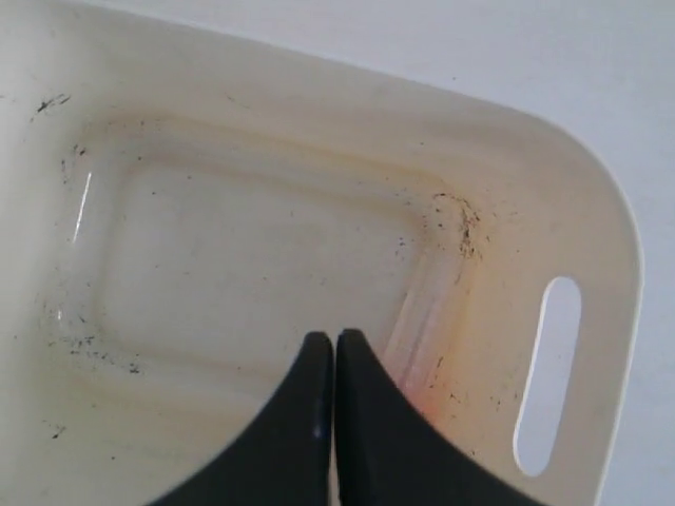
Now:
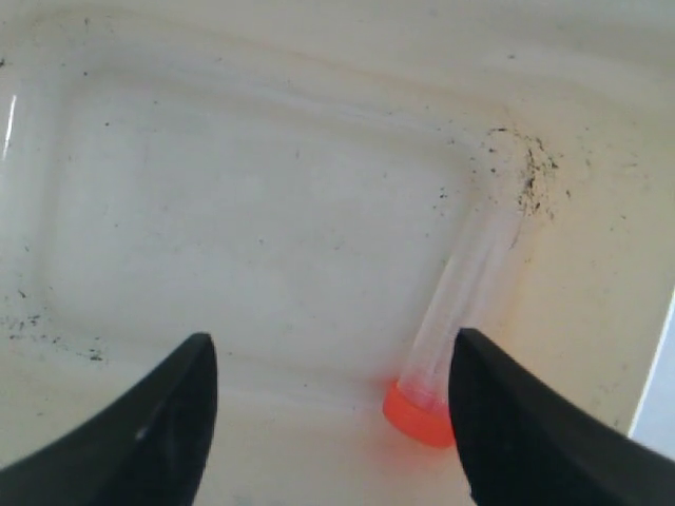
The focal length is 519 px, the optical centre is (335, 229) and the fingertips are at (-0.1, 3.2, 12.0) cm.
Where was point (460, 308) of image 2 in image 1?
[418, 329]
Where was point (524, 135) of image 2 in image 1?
[456, 197]
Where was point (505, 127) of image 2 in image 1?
[444, 192]
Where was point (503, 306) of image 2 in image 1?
[451, 327]
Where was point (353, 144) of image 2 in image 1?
[334, 206]
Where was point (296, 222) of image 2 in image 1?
[291, 264]
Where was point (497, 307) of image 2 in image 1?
[446, 327]
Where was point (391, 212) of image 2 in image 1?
[363, 256]
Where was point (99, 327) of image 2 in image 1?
[139, 346]
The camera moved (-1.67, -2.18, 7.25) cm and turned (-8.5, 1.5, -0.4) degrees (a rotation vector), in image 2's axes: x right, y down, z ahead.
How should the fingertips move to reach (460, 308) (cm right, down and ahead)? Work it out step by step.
In image 1: (418, 329)
Lens distortion: small
With the camera's turn undone = (418, 329) rotated by (8.5, -1.5, 0.4) degrees = (402, 251)
Parallax in x = 402 - 460 = -58 px
Pixels from centre = 402 - 335 = 67 px
Depth = (focal length · move right - pixels from centre · move ahead) / parallax = (519 · (-1.67) - 67 · 7.25) / (-58) = (-866.73 - 485.75) / (-58) = -1352.48 / (-58) = 23.3 cm
Right of the camera = (x - centre x) · depth / focal length = (460 - 335) · 23.3 / 519 = 5.6 cm
Down from the camera = (y - centre y) · depth / focal length = (308 - 229) · 23.3 / 519 = 3.5 cm
From the fingertips = (right, down, depth) - fingertips = (5.6, 3.5, 23.3) - (-0.1, 3.2, 12.0) = (5.7, 0.3, 11.3) cm
Between the fingers? no
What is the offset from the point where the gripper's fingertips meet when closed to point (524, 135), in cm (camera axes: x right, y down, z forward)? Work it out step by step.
In image 1: (456, 197)
Lens distortion: small
With the camera's turn undone = (456, 197) rotated by (8.5, -1.5, 0.4) degrees = (445, 120)
Parallax in x = 445 - 524 = -79 px
Pixels from centre = 445 - 335 = 110 px
Depth = (focal length · move right - pixels from centre · move ahead) / parallax = (519 · (-1.67) - 110 · 7.25) / (-79) = (-866.73 - 797.5) / (-79) = -1664.23 / (-79) = 21.1 cm
Right of the camera = (x - centre x) · depth / focal length = (524 - 335) · 21.1 / 519 = 7.7 cm
Down from the camera = (y - centre y) · depth / focal length = (135 - 229) · 21.1 / 519 = -3.8 cm
From the fingertips = (right, down, depth) - fingertips = (7.7, -3.8, 21.1) - (-0.1, 3.2, 12.0) = (7.8, -7.0, 9.1) cm
Between the fingers? no
